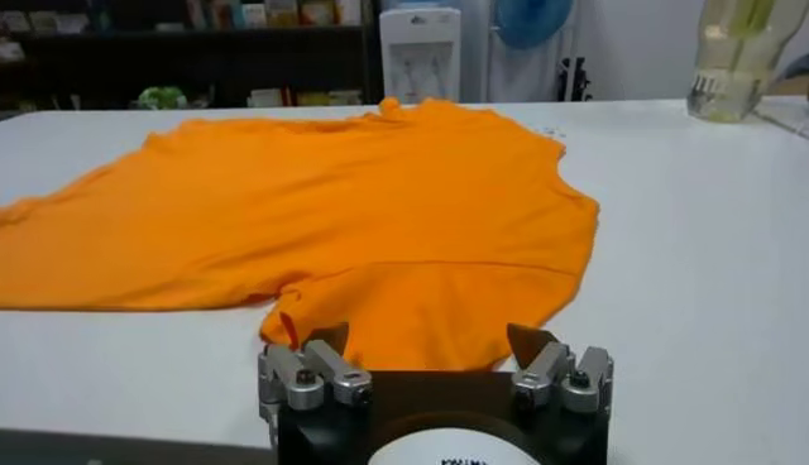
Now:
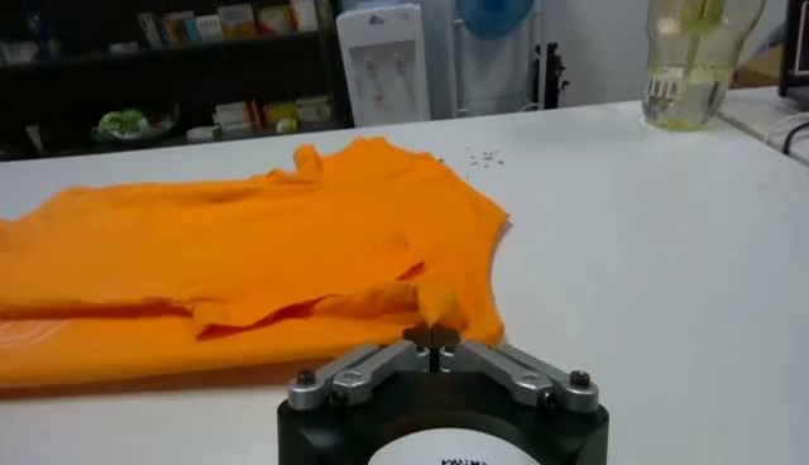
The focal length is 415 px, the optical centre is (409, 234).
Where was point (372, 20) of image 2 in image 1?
[414, 20]
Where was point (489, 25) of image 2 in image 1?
[524, 33]
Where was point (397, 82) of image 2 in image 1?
[431, 81]
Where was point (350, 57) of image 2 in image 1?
[389, 53]
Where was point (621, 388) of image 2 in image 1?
[692, 280]
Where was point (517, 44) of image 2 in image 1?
[546, 56]
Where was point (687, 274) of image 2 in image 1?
[736, 217]
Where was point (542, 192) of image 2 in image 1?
[604, 159]
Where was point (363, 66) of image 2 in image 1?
[401, 62]
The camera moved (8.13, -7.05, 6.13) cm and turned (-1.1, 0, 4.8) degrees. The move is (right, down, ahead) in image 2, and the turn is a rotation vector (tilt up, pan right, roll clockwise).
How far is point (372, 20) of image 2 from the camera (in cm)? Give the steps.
Same point in image 1: (414, 20)
Lens distortion: small
With the camera's turn undone = (414, 20) rotated by (1.1, 0, -4.8) degrees = (396, 10)
Shift in x = 396 - 372 = 24 px
Pixels from centre = 396 - 409 = -13 px
Depth = (focal length × move right - pixels from centre × move ahead) / shift = (415 × 8.13 - (-13) × 6.13) / 24 = (3373.95 - (-79.69)) / 24 = 3453.64 / 24 = 143.9 cm
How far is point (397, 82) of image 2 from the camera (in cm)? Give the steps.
Same point in image 1: (431, 81)
Lens distortion: small
With the camera's turn undone = (431, 81) rotated by (1.1, 0, -4.8) degrees = (418, 71)
Shift in x = 418 - 397 = 21 px
Pixels from centre = 418 - 409 = 9 px
Depth = (focal length × move right - pixels from centre × move ahead) / shift = (415 × 8.13 - 9 × 6.13) / 21 = (3373.95 - 55.17) / 21 = 3318.78 / 21 = 158.0 cm
